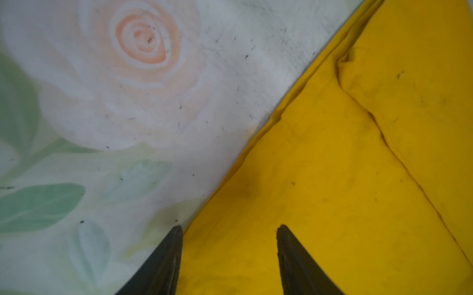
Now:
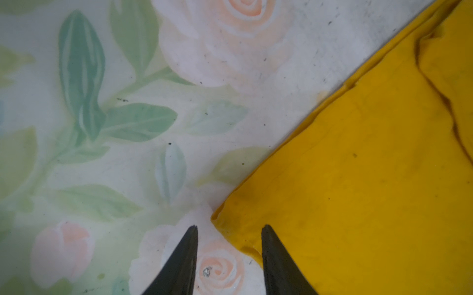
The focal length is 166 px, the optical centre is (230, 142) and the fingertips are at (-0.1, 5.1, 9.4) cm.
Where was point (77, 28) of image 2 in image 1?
out of view
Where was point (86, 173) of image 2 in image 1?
out of view
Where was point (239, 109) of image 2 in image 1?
[160, 166]
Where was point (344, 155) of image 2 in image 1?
[282, 186]
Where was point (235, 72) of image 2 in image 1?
[147, 128]
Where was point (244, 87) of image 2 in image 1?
[161, 141]
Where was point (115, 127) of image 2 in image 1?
[3, 221]
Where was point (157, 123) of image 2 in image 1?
[60, 203]
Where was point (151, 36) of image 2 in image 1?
[29, 106]
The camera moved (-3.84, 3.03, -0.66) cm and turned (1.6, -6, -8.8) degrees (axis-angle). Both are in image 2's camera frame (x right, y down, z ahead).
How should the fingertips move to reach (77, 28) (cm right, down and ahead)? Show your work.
Same point in image 1: out of view, so can't triangulate
Estimated depth ~ 9.1 cm
Right of the camera ~ -8.4 cm
Down from the camera ~ -5.9 cm
Offset = (right, down, depth) - fingertips = (-8.4, -5.9, 9.1) - (-0.1, 5.1, 9.4) = (-8.3, -11.0, -0.3) cm
Between the fingers? no
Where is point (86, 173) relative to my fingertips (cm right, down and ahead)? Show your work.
Same point in image 1: out of view, so can't triangulate
Estimated depth ~ 9.9 cm
Right of the camera = (x - centre x) * depth / focal length = (86 - 230) * 9.9 / 166 = -8.6 cm
Down from the camera = (y - centre y) * depth / focal length = (173 - 142) * 9.9 / 166 = 1.8 cm
Offset = (right, down, depth) - fingertips = (-8.6, 1.8, 9.9) - (-0.1, 5.1, 9.4) = (-8.5, -3.3, 0.5) cm
Between the fingers? no
